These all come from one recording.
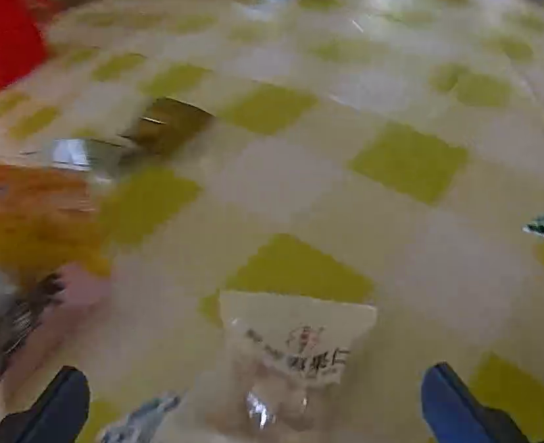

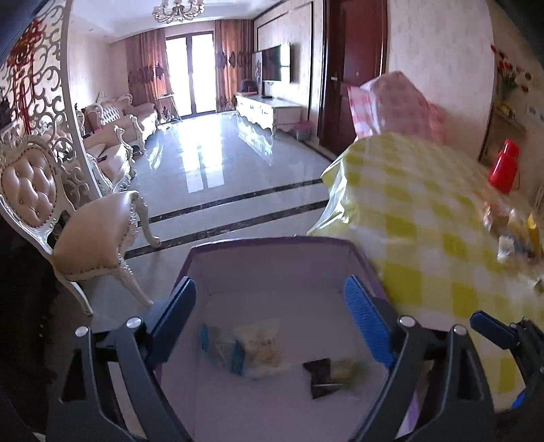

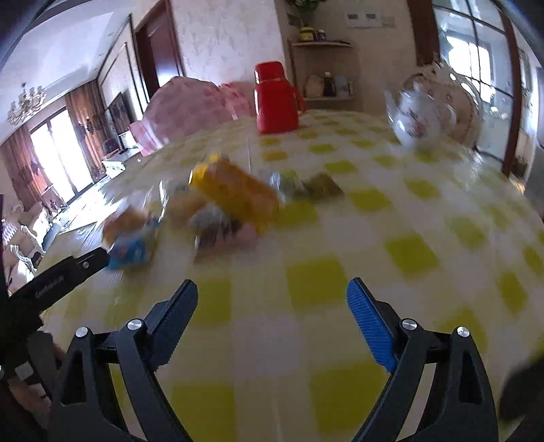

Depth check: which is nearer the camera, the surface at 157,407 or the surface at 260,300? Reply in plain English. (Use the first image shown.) The nearer one is the surface at 157,407.
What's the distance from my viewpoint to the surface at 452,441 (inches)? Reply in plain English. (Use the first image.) It's about 3.3 in away.
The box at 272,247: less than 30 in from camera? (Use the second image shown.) Yes.
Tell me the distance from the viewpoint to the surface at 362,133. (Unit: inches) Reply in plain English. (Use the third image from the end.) That's 9.4 in.
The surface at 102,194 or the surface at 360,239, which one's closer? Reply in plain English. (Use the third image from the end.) The surface at 360,239, by the look of it.
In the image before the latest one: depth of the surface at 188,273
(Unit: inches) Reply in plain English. 11.3 in.
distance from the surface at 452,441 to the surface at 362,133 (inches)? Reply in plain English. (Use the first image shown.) Roughly 7.5 in in a straight line.
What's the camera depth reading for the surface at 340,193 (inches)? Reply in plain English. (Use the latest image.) It's 11.4 in away.
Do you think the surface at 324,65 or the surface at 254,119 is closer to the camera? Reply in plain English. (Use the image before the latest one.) The surface at 324,65, I think.
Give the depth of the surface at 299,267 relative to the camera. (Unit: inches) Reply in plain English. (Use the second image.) Around 13.0 in.
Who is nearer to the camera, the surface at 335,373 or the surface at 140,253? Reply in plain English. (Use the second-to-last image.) It's the surface at 335,373.
